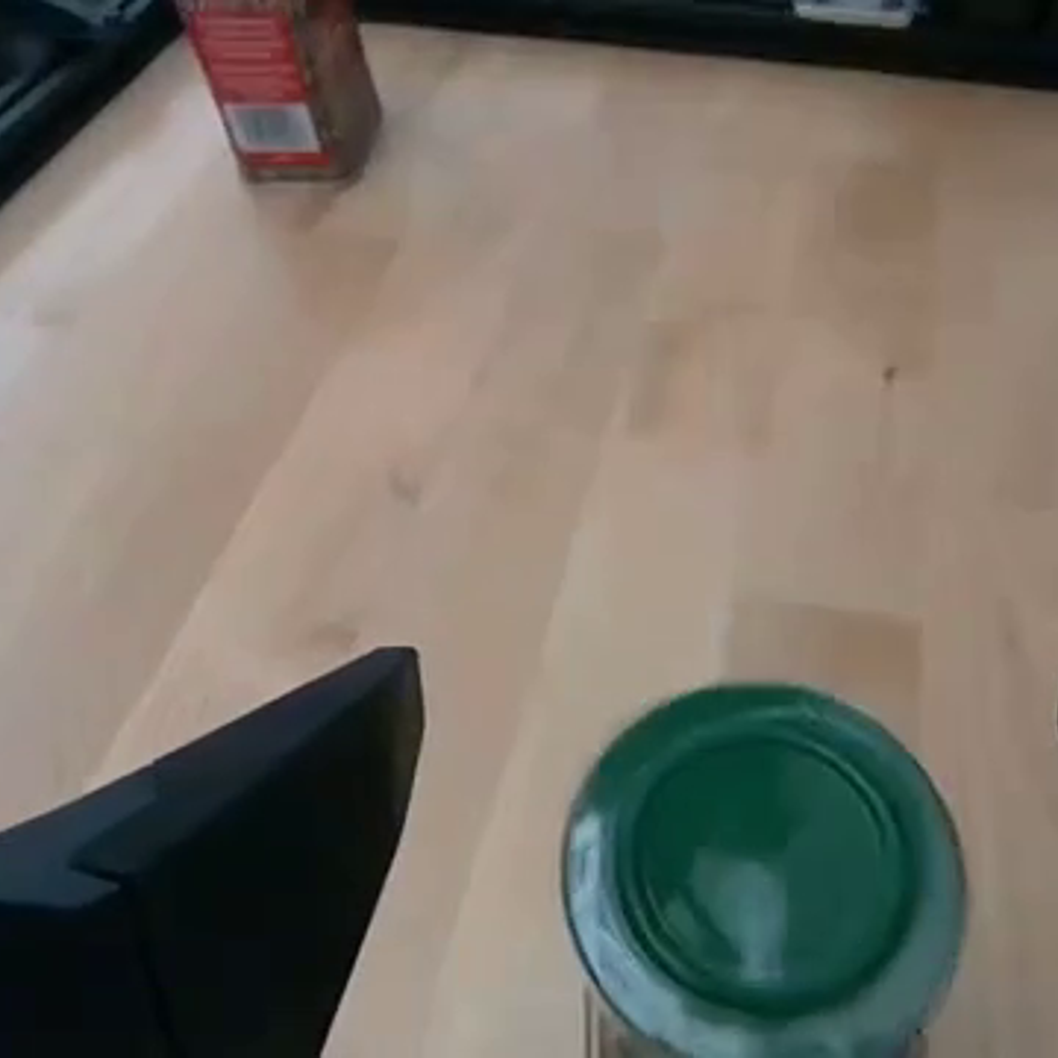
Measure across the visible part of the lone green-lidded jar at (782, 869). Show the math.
True size ≈ 4.4 cm
Edge pixels: (562, 869), (962, 869)
Size in the image = 962 - 562 = 400 px
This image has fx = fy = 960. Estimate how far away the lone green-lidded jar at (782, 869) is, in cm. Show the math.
Distance = focal length * true size / size in the image = 960 * 4.4 / 400 = 10.6 cm
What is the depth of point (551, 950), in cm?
19.8
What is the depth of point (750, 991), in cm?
9.6
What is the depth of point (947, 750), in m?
0.225
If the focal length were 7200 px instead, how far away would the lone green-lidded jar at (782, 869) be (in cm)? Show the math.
Distance = focal length * true size / size in the image = 7200 * 4.4 / 400 = 79.2 cm
